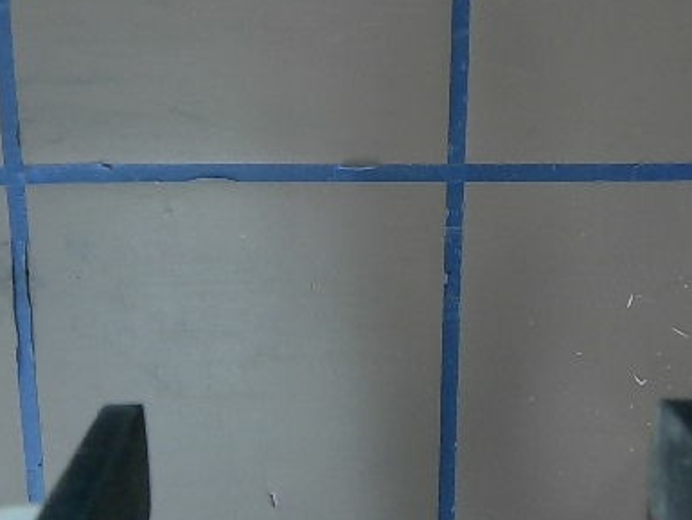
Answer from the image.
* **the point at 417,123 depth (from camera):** 45 cm
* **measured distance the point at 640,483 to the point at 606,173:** 19 cm
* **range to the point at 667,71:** 44 cm
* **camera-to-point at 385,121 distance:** 45 cm
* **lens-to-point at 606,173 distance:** 46 cm
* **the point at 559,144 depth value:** 45 cm
